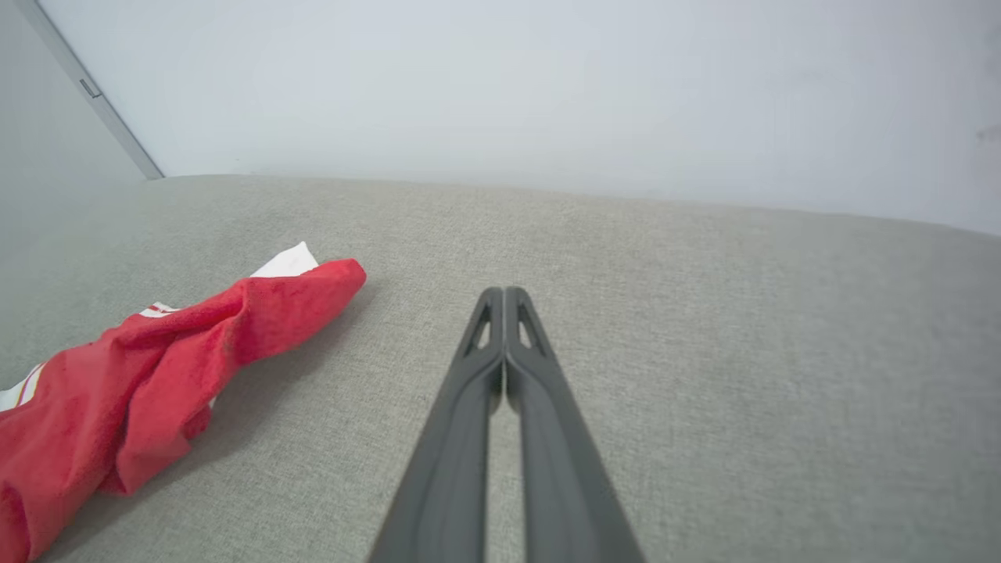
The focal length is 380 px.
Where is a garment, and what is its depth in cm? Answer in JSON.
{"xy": [102, 421], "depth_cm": 17.0}
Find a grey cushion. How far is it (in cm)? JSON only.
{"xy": [776, 337], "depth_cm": 22.4}
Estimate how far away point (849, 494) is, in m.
0.161
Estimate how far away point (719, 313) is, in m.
0.241
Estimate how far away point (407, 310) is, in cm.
26.8
